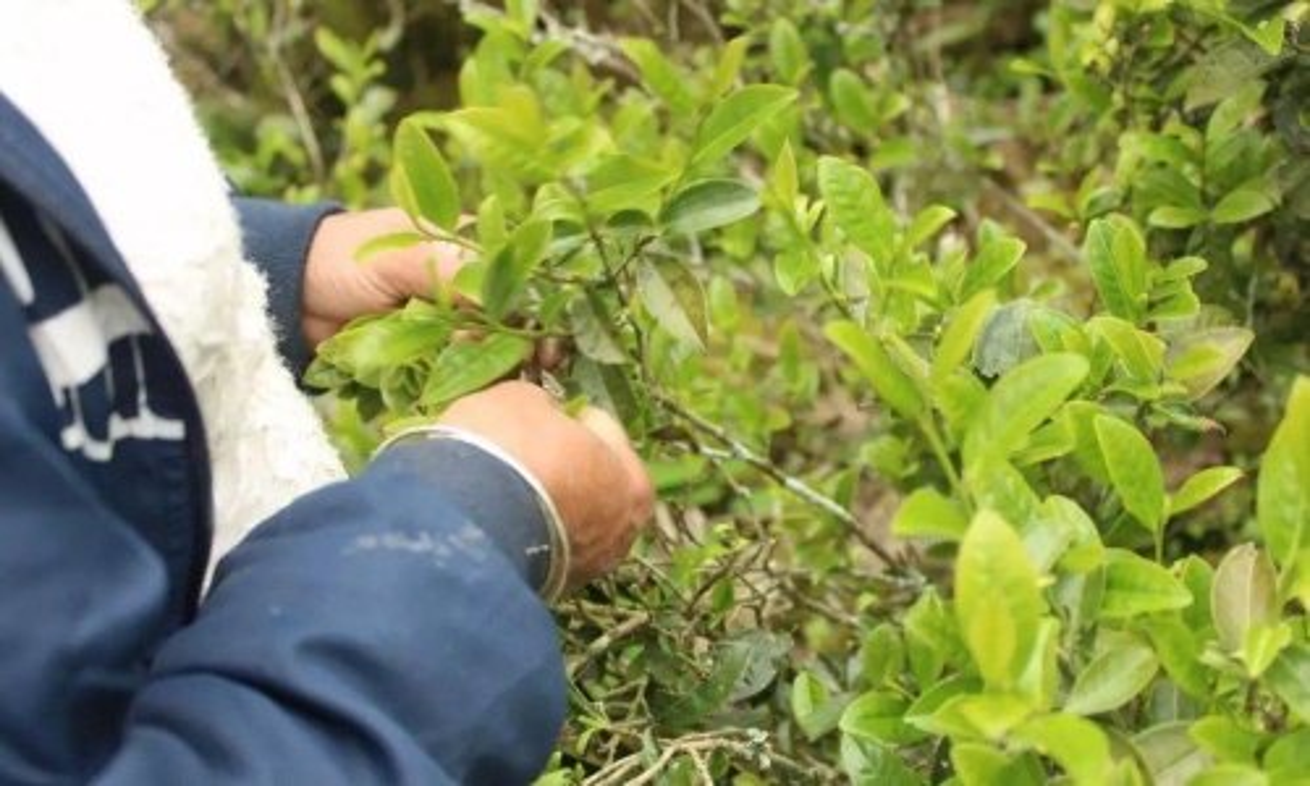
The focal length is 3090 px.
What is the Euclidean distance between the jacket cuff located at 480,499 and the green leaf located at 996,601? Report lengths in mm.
Looks like 239 mm.
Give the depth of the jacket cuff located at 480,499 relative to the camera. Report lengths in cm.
Roughly 129.9 cm.
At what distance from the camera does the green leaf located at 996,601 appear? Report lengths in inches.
The depth is 46.4 in.
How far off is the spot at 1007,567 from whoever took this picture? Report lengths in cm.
118.0 cm from the camera.
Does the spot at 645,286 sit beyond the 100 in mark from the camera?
no
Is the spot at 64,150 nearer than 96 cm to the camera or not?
no
